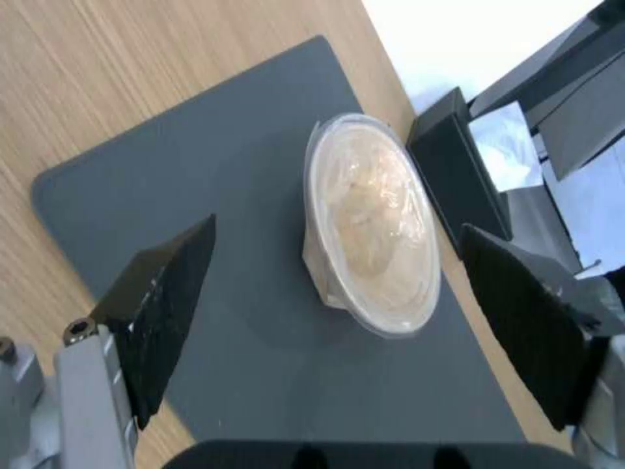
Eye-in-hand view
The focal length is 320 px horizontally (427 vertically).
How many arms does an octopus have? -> Eight arms
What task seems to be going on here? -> The gripper seems to be getting ready to pick up the container.
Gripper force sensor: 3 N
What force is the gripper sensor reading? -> 3 N
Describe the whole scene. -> A robot gripper's two black fingers reach in from the left and right over a light wooden table with a dark grey mat. A round, see-through container with pale contents sits on the mat. Beyond it are a black box with white tissue sticking out and some grey items.
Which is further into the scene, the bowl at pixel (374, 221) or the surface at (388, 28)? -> The surface at (388, 28)
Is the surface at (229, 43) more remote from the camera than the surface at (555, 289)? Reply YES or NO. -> YES
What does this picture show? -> A clear, plastic-covered container with pale contents sits on a dark grey mat on a wooden table, between two black gripper fingers.
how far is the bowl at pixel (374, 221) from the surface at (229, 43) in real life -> 0.200 m
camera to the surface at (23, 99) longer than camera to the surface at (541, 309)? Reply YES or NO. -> YES
